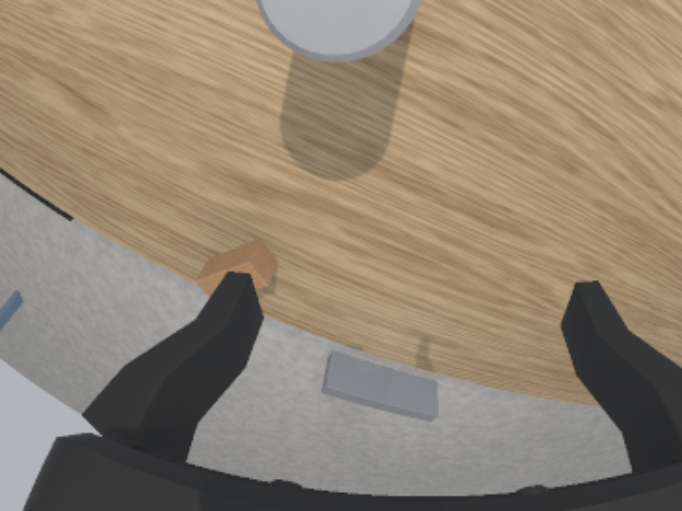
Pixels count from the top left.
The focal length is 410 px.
Figure out whether the spot at (62, 300) or the box at (240, 261) is nearer the camera.
the box at (240, 261)
What's the spatial distance between the spot at (199, 51) and the box at (240, 261)?
about 17.6 cm
Is the spot at (454, 17) or is the spot at (199, 51) the farther one from the camera?
the spot at (199, 51)
